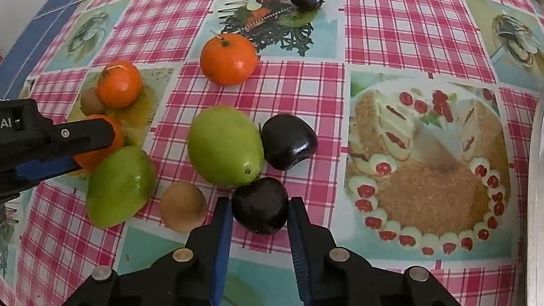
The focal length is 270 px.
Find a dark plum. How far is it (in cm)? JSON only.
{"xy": [260, 204], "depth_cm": 11.9}
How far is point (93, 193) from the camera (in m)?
0.133
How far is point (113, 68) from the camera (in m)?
0.176
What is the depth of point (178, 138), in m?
0.173
